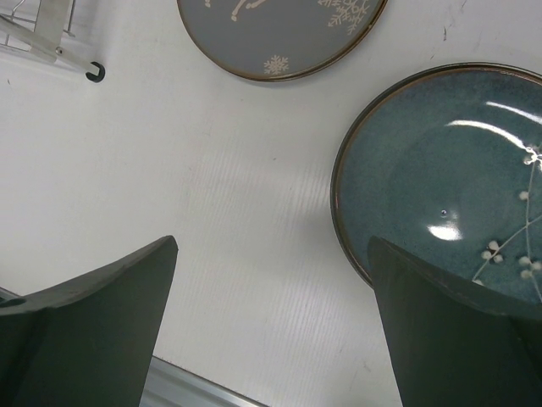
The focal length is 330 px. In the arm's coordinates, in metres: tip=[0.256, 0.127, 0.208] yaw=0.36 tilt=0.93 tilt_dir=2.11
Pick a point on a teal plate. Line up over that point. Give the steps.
Teal plate: at (437, 171)
Going straight down, the gripper lands at: (315, 229)
Offset right in the picture: about 0.113 m
Offset up in the picture: about 0.053 m
Picture right, in the arm's axes = (cos(yaw), sin(yaw)) = (cos(0.36), sin(0.36)) = (0.936, 0.352)
Picture up, in the arm's axes = (-sin(yaw), cos(yaw)) = (-0.352, 0.936)
Move = offset right * picture right + offset up * picture up = 0.113 * (0.936, 0.352) + 0.053 * (-0.352, 0.936) = (0.087, 0.089) m
Target = tip + move = (0.256, 0.127) + (0.087, 0.089) = (0.343, 0.216) m
Length of the move = sqrt(0.087^2 + 0.089^2) = 0.124 m
Already lined up (within 0.02 m)? 0.124 >= 0.02, so no
